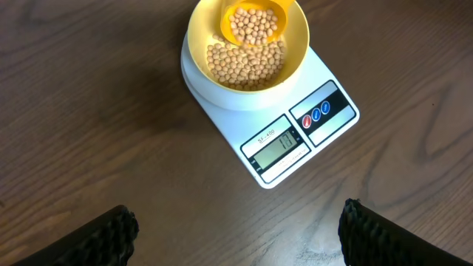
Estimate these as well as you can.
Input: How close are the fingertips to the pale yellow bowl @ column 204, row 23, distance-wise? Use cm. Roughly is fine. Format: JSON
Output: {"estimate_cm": 22}
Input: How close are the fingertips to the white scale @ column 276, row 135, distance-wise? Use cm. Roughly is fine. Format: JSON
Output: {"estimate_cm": 20}
